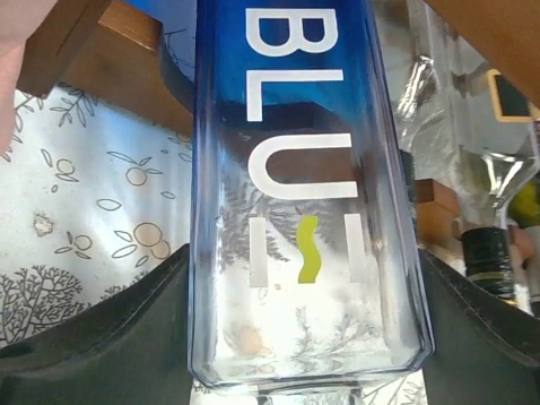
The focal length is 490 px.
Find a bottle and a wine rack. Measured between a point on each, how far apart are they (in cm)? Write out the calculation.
Bottle: at (308, 321), depth ~ 11.4 cm
Wine rack: at (96, 41), depth ~ 16.1 cm
Gap in the image plane ~ 10.9 cm
Depth gap = 16.1 - 11.4 = 4.7 cm
Total distance = sqrt(gap in the image plane**2 + depth gap**2) = sqrt(10.9**2 + 4.7**2) = 11.9 cm
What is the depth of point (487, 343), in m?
0.08
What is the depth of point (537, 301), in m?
0.36
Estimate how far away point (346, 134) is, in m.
0.14
